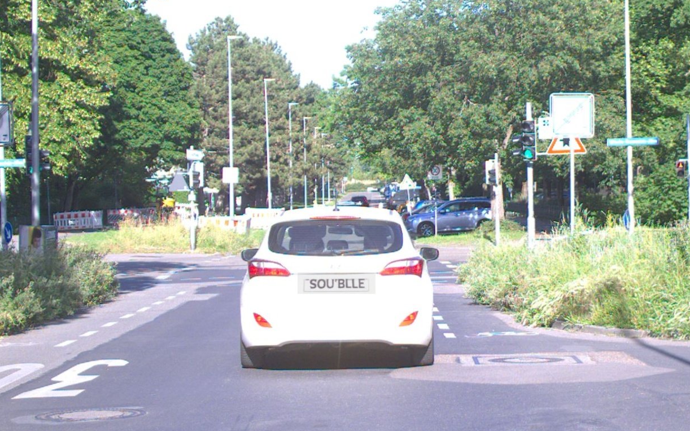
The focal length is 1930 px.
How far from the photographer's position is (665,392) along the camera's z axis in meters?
15.3

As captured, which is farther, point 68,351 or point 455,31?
point 455,31

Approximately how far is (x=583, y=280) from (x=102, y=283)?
896 cm

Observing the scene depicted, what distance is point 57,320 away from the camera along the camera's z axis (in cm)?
2735

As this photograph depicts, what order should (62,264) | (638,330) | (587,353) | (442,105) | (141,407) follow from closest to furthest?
(141,407), (587,353), (638,330), (62,264), (442,105)

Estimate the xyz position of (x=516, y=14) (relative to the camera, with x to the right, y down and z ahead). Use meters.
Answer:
(6.71, -7.85, 75.75)

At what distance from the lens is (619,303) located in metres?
22.3

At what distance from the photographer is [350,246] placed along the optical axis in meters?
17.0

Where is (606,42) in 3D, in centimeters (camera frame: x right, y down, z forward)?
(991, -652, 7301)

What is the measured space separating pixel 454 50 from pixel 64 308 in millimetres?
48429

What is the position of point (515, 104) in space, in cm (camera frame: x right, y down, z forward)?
(628, -405, 7088)

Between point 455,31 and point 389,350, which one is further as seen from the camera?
point 455,31

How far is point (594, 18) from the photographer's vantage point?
73.1m

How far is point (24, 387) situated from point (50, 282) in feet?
27.3

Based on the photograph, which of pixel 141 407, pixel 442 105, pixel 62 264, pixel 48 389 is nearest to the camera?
pixel 141 407

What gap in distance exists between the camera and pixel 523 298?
2761 centimetres

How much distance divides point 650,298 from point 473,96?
172 feet

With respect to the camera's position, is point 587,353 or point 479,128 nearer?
point 587,353

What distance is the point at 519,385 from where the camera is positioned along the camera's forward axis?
53.0 feet

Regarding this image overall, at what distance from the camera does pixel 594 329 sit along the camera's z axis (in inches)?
894

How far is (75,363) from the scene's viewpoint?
64.4 ft

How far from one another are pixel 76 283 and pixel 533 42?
155ft

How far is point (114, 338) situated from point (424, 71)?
50.7 meters
